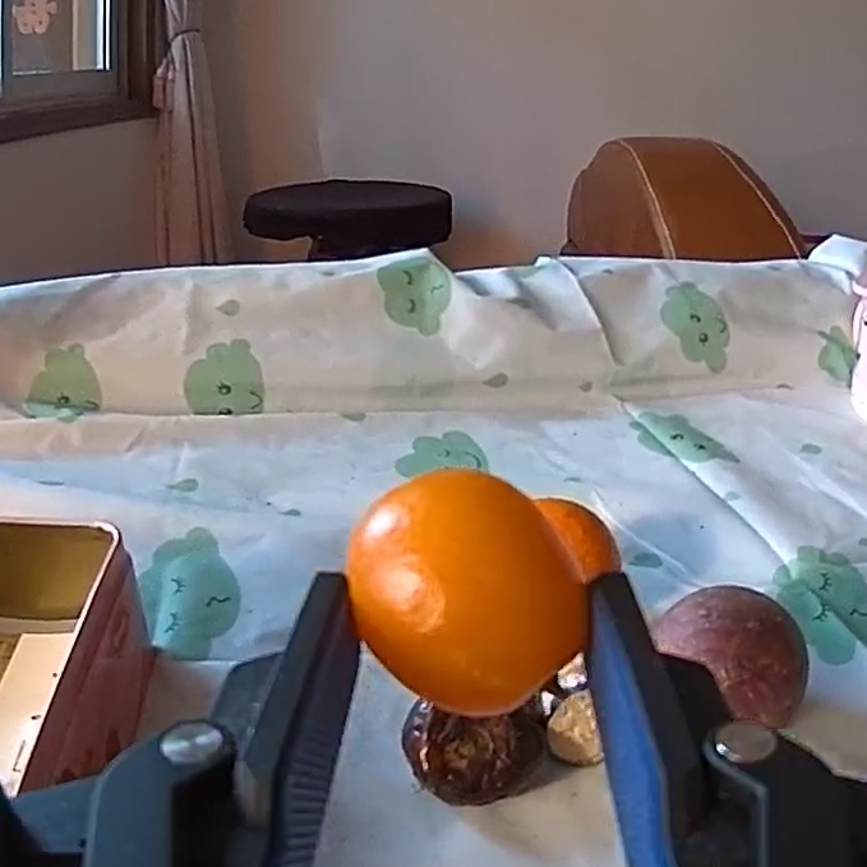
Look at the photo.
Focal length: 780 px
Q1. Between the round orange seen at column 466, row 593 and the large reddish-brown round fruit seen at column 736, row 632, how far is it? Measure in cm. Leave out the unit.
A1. 12.2

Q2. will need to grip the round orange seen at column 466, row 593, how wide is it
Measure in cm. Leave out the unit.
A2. 3.2

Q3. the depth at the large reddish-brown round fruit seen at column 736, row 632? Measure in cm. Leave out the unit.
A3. 19.5

